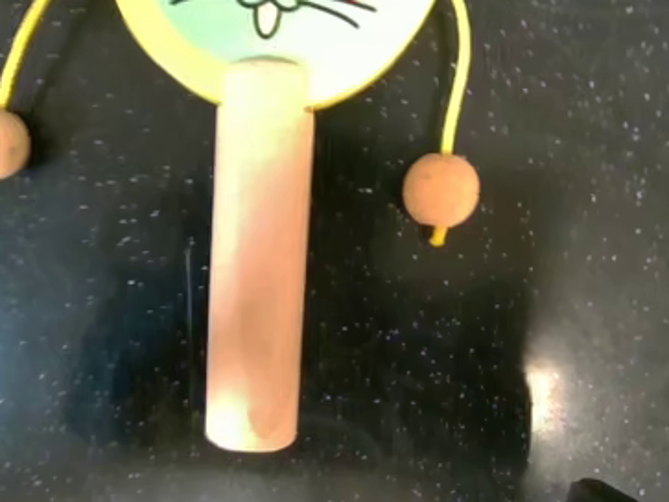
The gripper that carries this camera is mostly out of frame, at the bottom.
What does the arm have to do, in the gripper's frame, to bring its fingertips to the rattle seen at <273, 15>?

0.0 in left, 2.7 in up and 0.5 in forward

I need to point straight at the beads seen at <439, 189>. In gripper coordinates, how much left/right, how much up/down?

0.9 in right and 1.8 in up

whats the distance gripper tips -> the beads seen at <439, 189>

2.1 in

